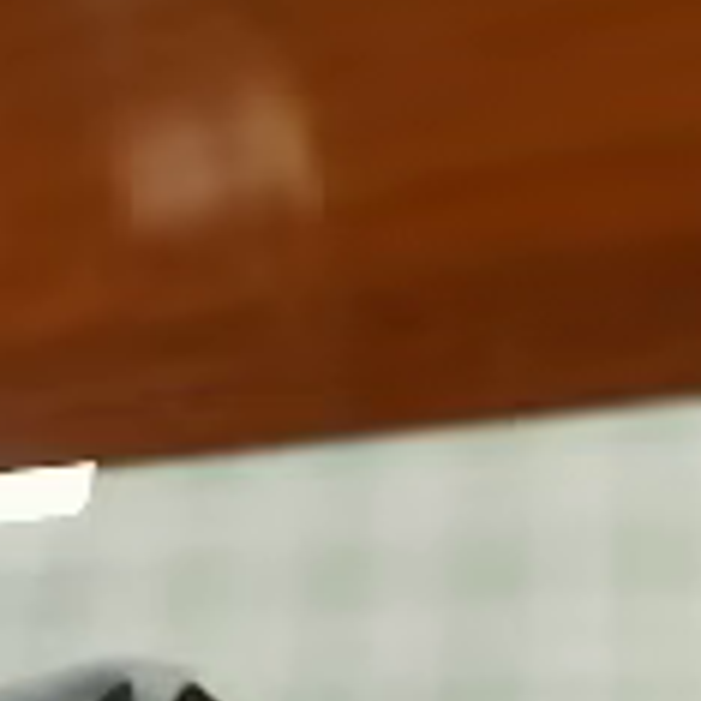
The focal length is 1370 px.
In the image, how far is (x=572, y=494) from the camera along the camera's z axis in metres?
0.60

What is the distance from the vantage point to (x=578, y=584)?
0.58m

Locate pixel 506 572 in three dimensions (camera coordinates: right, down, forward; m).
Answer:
(0.065, 0.093, 0.587)

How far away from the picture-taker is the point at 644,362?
2.047 feet

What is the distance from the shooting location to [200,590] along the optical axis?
62.0 cm

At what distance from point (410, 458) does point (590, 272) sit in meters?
0.12

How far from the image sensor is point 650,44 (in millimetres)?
722

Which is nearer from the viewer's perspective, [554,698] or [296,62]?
[554,698]

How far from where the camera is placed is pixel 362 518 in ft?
2.03

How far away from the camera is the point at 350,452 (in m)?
0.64

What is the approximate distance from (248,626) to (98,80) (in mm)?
378

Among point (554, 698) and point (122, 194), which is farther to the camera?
point (122, 194)

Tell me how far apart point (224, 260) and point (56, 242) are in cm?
10.9

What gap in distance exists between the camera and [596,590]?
1.880ft

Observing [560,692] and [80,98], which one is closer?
[560,692]

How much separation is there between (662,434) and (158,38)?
404 mm

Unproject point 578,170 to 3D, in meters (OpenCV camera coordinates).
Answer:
(0.107, -0.085, 0.690)

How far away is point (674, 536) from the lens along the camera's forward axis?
57.7 centimetres

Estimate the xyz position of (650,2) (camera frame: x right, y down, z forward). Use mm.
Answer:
(147, -173, 737)

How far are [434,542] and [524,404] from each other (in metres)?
0.08

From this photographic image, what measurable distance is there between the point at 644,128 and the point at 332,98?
0.17 m
